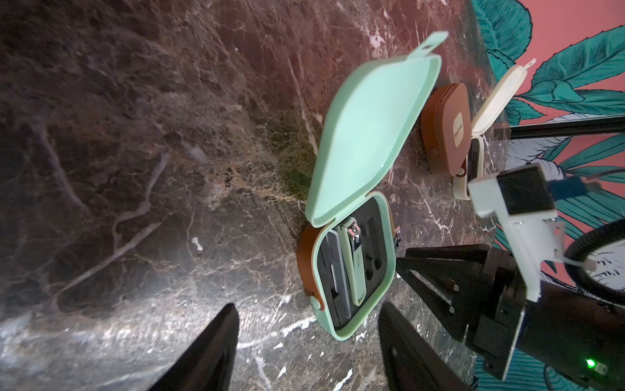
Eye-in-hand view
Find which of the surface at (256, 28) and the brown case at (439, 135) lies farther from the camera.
the brown case at (439, 135)
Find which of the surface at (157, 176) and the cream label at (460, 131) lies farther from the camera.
the cream label at (460, 131)
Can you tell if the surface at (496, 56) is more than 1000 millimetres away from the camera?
no
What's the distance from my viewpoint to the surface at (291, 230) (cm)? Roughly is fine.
approximately 17 centimetres
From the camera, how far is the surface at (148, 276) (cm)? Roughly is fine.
approximately 12 centimetres
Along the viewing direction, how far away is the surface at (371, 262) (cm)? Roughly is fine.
approximately 23 centimetres
